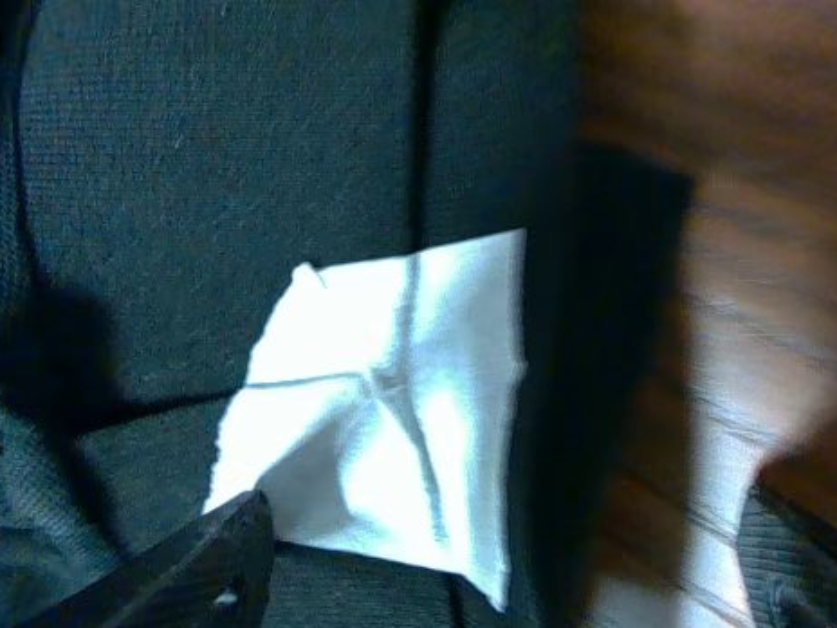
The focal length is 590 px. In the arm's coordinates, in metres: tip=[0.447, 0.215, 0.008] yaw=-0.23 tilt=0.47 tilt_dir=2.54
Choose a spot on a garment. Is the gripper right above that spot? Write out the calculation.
Garment: pixel (192, 145)
Spot straight below the gripper: (500, 537)
Offset right in the image ≈ -0.042 m
Offset up in the image ≈ 0.061 m
Image right, in the arm's axes = (cos(yaw), sin(yaw)) = (cos(-0.23), sin(-0.23)) = (0.974, -0.228)
Image up, in the arm's axes = (-sin(yaw), cos(yaw)) = (0.228, 0.974)
Move = offset right · image right + offset up · image up = -0.042 · (0.974, -0.228) + 0.061 · (0.228, 0.974) = (-0.027, 0.069) m
Goal = tip + move = (0.447, 0.215) + (-0.027, 0.069) = (0.420, 0.284) m
Length of the move = √((-0.027)² + 0.069²) = 0.074 m
Lined up (within 0.02 m)? 0.074 ≥ 0.02, so no
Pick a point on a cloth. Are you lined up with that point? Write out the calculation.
Cloth: pixel (365, 430)
Spot straight below the gripper: (500, 537)
Offset right in the image ≈ -0.018 m
Offset up in the image ≈ 0.019 m
Image right, in the arm's axes = (cos(yaw), sin(yaw)) = (cos(-0.23), sin(-0.23)) = (0.974, -0.228)
Image up, in the arm's axes = (-sin(yaw), cos(yaw)) = (0.228, 0.974)
Move = offset right · image right + offset up · image up = -0.018 · (0.974, -0.228) + 0.019 · (0.228, 0.974) = (-0.013, 0.023) m
Goal = tip + move = (0.447, 0.215) + (-0.013, 0.023) = (0.434, 0.238) m
Length of the move = √((-0.013)² + 0.023²) = 0.026 m
Lined up (within 0.02 m)? 0.026 ≥ 0.02, so no
